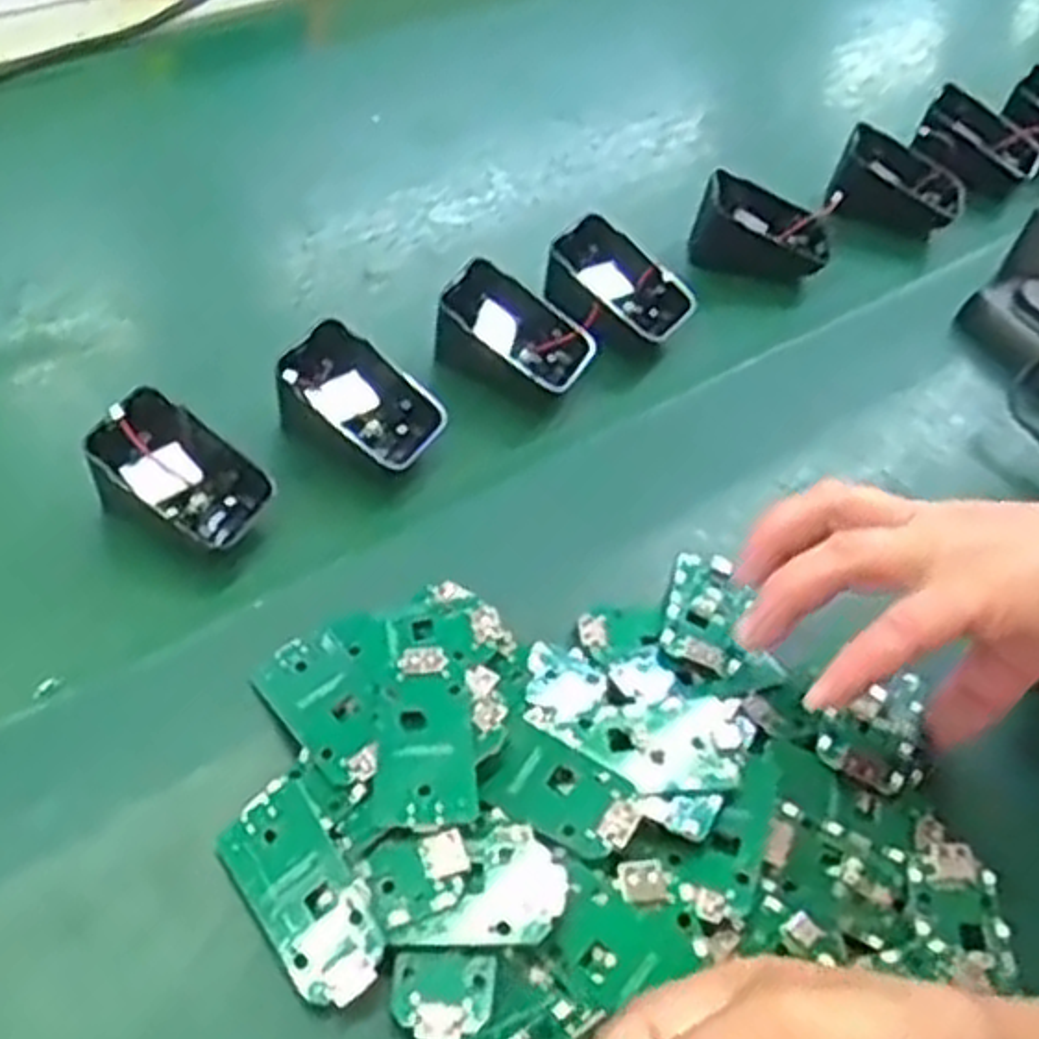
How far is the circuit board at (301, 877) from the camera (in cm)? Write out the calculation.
Endpoints: (250, 800), (364, 995)
True span ≈ 6.9 cm
Apparent span = √((364 - 250)² + (995 - 800)²) = 226 px
Focal length ≈ 1200 px
Depth = focal length × true span / apparent span = 1200 × 6.9 / 226 = 36.6 cm
